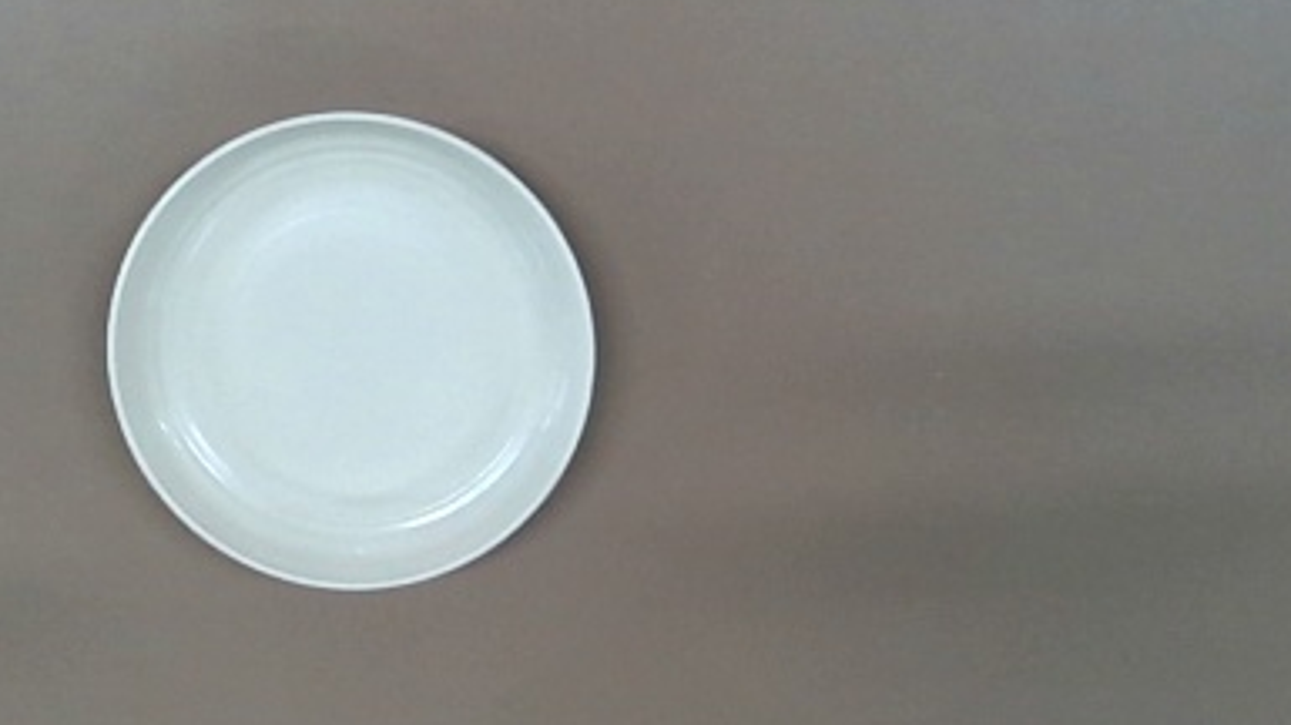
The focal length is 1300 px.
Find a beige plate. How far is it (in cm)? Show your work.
Pixel: (357, 350)
Endpoints: (108, 350), (595, 350)
Apparent span = 595 − 108 = 487 px
Real span ≈ 19.9 cm
Distance from the camera = focal length × real span / apparent span = 1300 × 19.9 / 487 = 53.1 cm
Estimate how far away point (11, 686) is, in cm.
58.6
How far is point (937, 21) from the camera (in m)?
0.525
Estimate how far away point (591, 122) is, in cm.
53.4
